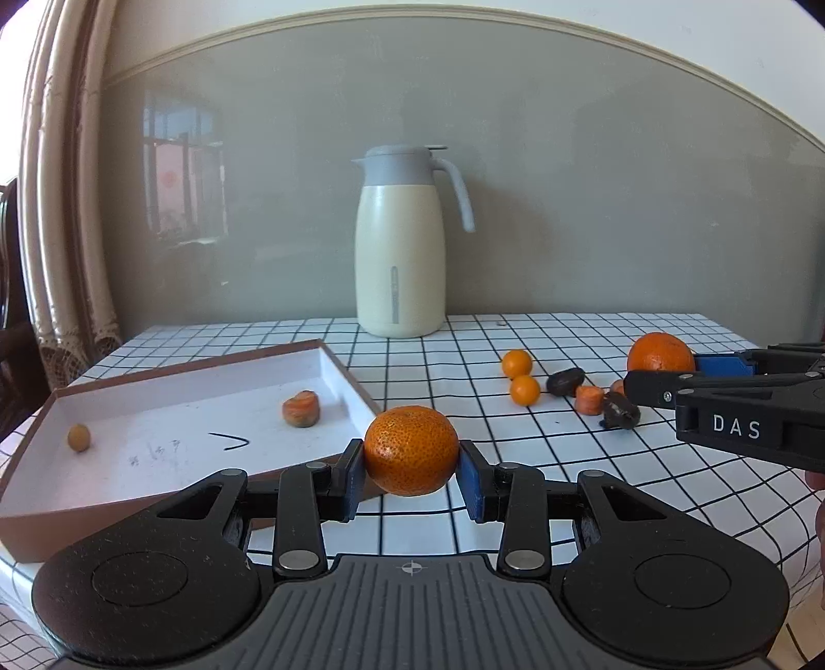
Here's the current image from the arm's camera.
Prompt: Counting pixel rows from the top of the image, which of the mandarin at (411,450) or the grey lid has the higher row index?
Response: the mandarin

Prompt: Towing the grey lid and the mandarin at (411,450) away from the lens together, is the mandarin at (411,450) the trailing one?
Response: yes

Prompt: Moving at the same steady speed straight from the camera, which could the gripper reach first, the carrot chunk or the mandarin at (411,450)?
Response: the mandarin

